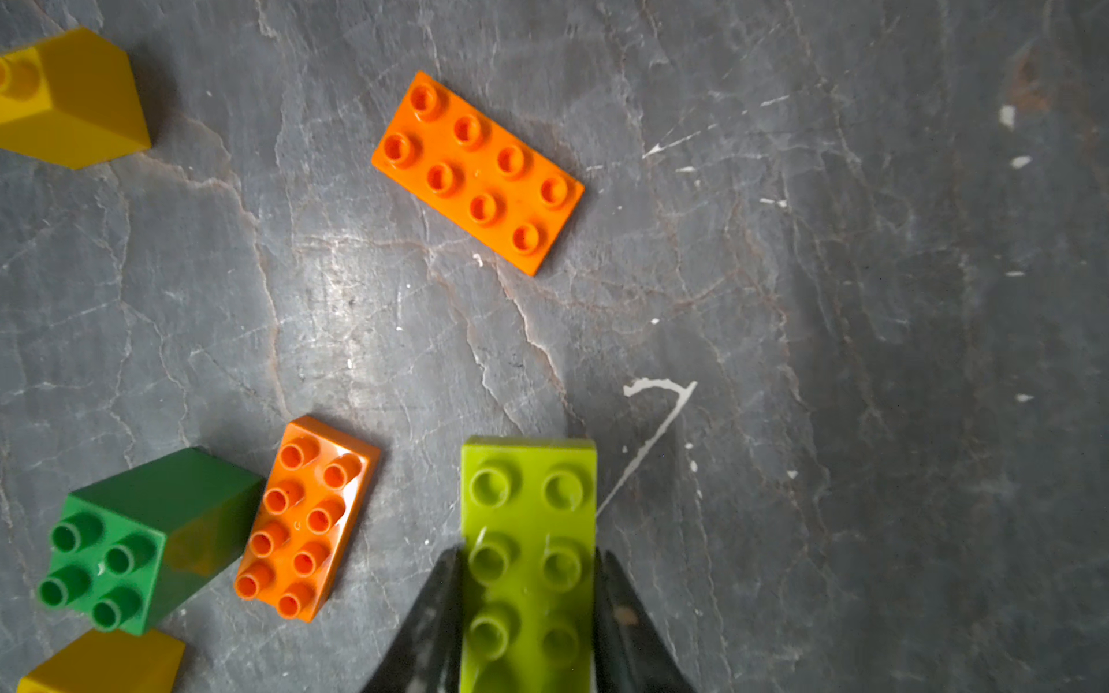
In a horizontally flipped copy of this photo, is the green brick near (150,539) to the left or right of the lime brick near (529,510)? Right.
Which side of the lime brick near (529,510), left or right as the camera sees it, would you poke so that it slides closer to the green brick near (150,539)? Right.
